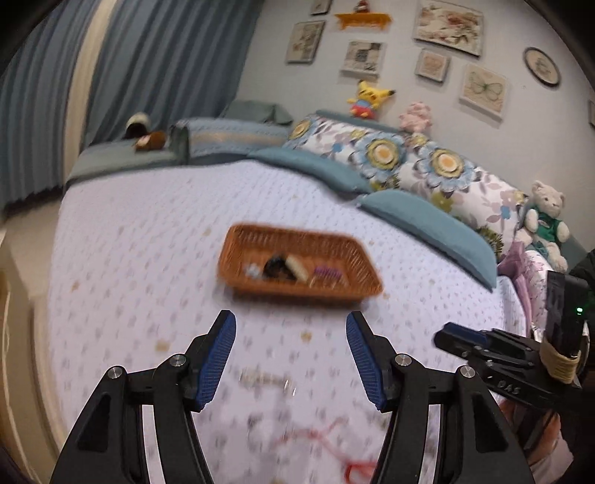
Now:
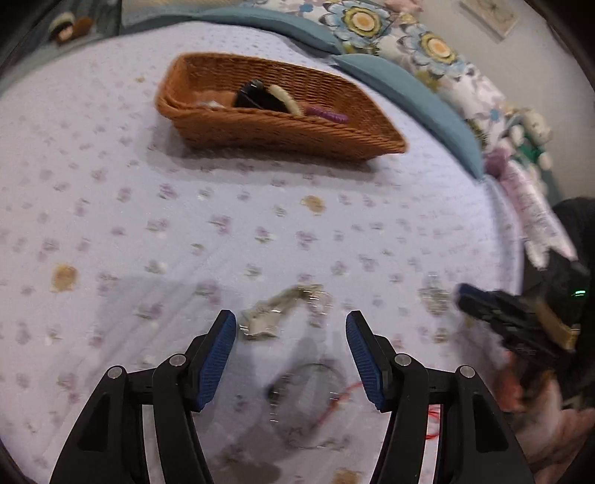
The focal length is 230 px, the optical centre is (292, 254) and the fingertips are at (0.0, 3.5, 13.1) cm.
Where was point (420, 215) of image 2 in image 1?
[404, 340]
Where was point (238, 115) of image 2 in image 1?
[262, 285]
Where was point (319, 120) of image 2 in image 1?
[318, 282]
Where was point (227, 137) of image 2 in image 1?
[259, 292]
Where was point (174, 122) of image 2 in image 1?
[228, 282]
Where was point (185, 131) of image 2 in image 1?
[234, 286]
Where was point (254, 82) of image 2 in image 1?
[278, 255]
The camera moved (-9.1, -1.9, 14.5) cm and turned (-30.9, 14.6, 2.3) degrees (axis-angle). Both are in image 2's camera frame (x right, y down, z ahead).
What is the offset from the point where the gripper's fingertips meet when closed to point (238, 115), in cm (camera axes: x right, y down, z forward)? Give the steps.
In image 1: (262, 285)
Lens distortion: too large to triangulate
Depth ~ 15.6 cm
Right of the camera ~ -4.3 cm
Down from the camera ~ -11.1 cm
From the fingertips = (right, down, depth) - fingertips = (-4.3, -11.1, 15.6) - (0.0, 3.5, 13.1) = (-4.3, -14.6, 2.5) cm
Between the fingers? no
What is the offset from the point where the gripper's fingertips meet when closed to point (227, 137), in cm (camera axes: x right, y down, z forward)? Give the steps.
In image 1: (259, 292)
Lens distortion: too large to triangulate
Depth ~ 19.1 cm
Right of the camera ~ -6.2 cm
Down from the camera ~ -11.0 cm
From the fingertips = (right, down, depth) - fingertips = (-6.2, -11.0, 19.1) - (0.0, 3.5, 13.1) = (-6.2, -14.5, 6.0) cm
Between the fingers? no
